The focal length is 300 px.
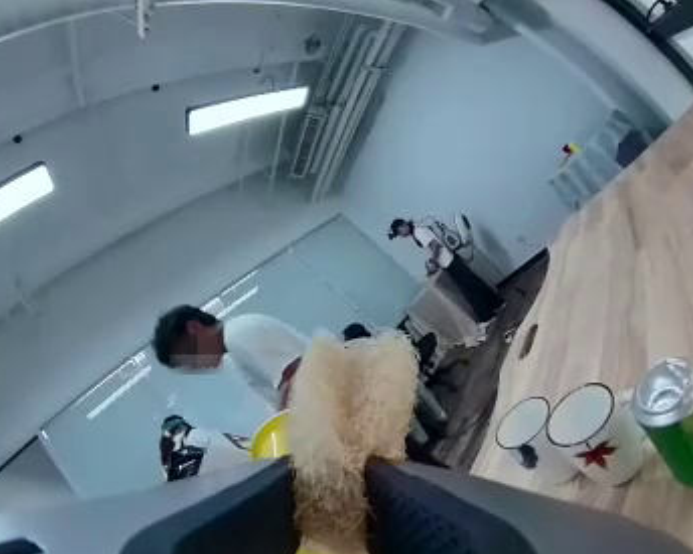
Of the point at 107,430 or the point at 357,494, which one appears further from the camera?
the point at 107,430

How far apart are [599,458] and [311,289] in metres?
3.386

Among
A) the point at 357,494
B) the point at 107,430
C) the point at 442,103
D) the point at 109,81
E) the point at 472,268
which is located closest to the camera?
the point at 357,494

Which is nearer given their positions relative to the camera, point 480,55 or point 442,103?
point 480,55

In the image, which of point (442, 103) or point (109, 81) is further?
point (442, 103)

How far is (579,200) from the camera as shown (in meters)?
2.023

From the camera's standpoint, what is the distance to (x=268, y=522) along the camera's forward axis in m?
0.076

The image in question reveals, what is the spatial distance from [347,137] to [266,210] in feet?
4.405

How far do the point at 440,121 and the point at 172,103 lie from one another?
2.571 meters

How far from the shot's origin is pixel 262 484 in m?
0.077

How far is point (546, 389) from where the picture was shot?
0.448 metres

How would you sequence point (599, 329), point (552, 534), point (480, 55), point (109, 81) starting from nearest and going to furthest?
point (552, 534), point (599, 329), point (109, 81), point (480, 55)

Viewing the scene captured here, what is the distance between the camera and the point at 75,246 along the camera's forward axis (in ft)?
7.450

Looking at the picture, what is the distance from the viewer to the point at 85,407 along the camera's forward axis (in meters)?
2.077

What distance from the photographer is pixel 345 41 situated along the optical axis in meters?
2.781

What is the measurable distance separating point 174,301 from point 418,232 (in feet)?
9.094

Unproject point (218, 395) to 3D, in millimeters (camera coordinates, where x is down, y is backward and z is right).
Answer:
(1106, -2589, -1203)

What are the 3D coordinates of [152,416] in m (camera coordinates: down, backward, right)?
(1.235, -2.290, -1.765)

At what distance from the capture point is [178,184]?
289.4 cm

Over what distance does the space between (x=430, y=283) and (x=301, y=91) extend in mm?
2329

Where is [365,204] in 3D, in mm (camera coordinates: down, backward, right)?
(-993, -4149, 263)

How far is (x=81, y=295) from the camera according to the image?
2.402 m

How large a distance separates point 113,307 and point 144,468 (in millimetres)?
1552
